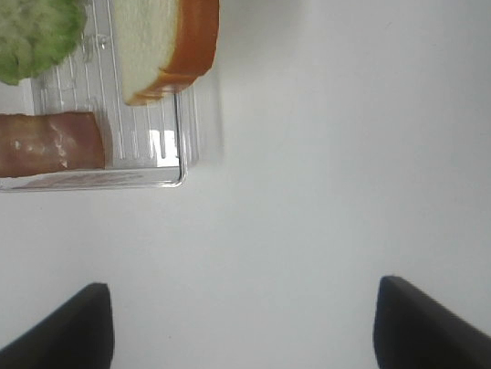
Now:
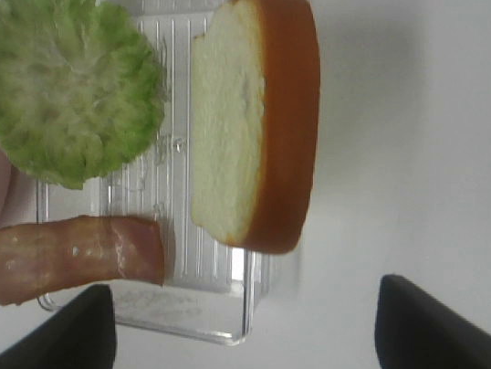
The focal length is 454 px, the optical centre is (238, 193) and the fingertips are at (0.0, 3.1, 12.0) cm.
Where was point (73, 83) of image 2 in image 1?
out of view
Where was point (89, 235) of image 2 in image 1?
[29, 132]
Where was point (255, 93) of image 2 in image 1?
out of view
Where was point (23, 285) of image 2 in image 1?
out of view
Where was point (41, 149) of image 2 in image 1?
out of view
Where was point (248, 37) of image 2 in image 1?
out of view
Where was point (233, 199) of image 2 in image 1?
[159, 35]
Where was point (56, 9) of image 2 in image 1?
out of view
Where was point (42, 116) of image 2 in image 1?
out of view
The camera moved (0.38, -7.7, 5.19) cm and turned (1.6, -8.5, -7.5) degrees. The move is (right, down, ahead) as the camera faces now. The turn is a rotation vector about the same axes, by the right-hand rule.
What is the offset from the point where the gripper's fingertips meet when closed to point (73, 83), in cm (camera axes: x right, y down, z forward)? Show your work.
Same point in image 1: out of view, so can't triangulate
Depth ≈ 27.2 cm
Right of the camera = (x - centre x) × depth / focal length = (73 - 238) × 27.2 / 454 = -9.9 cm
Down from the camera = (y - centre y) × depth / focal length = (83 - 193) × 27.2 / 454 = -6.6 cm
From the fingertips = (right, down, depth) - fingertips = (-9.9, -6.6, 27.2) - (0.0, 3.1, 12.0) = (-9.9, -9.7, 15.2) cm
Would the fingertips close on that exact spot? no
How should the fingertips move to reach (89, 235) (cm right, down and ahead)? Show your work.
Same point in image 1: (29, 132)
Lens distortion: small
Corrected for the turn = (29, 132) rotated by (-1.6, 8.5, 7.5) degrees = (115, 127)
Parallax in y = 127 - 235 = -108 px
Pixels from centre = 127 - 193 = -66 px
Depth = (focal length × move down - pixels from centre × move ahead) / parallax = (454 × (-7.7) - (-66) × 5.19) / (-108) = (-3495.8 - (-342.54)) / (-108) = -3153.26 / (-108) = 29.2 cm
Right of the camera = (x - centre x) × depth / focal length = (89 - 238) × 29.2 / 454 = -9.6 cm
Down from the camera = (y - centre y) × depth / focal length = (235 - 193) × 29.2 / 454 = 2.7 cm
From the fingertips = (right, down, depth) - fingertips = (-9.6, 2.7, 29.2) - (0.0, 3.1, 12.0) = (-9.6, -0.4, 17.2) cm
Would the fingertips close on that exact spot? no
